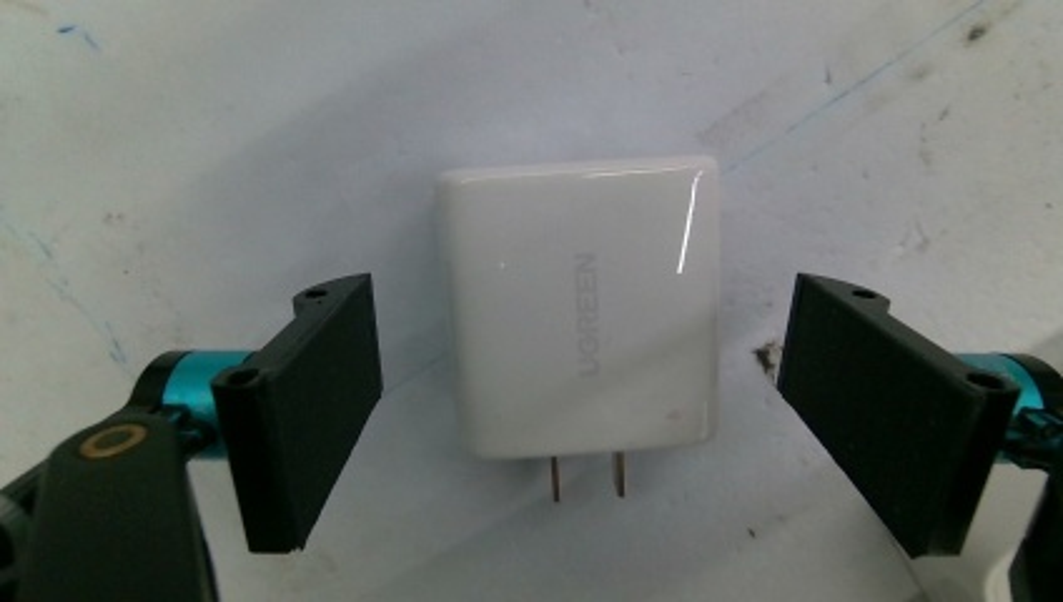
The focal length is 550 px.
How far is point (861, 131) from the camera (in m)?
0.110
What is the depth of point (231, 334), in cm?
11.4
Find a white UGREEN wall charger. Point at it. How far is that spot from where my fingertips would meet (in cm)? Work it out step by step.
Where the fingertips would meet: pixel (578, 337), depth ≈ 11.4 cm
White UGREEN wall charger: pixel (580, 242), depth ≈ 8.5 cm
Forward = object depth − fingertip depth = 8.5 − 11.4 = -2.9 cm
Right of the fingertips ≈ -0.2 cm
Down from the fingertips ≈ -1.7 cm
Straight-line distance = √(forward² + right² + down²) = √((-2.9)² + (-0.2)² + (-1.7)²) = 3.4 cm
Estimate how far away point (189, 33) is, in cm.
10.3
